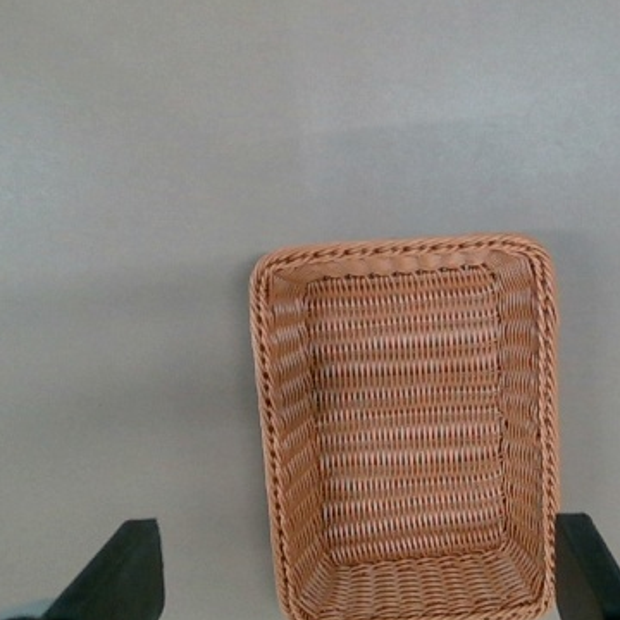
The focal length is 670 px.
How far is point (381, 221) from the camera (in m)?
0.585
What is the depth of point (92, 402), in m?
0.605
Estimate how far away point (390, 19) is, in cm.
56.0
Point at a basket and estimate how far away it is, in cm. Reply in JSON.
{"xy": [405, 352], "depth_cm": 59.3}
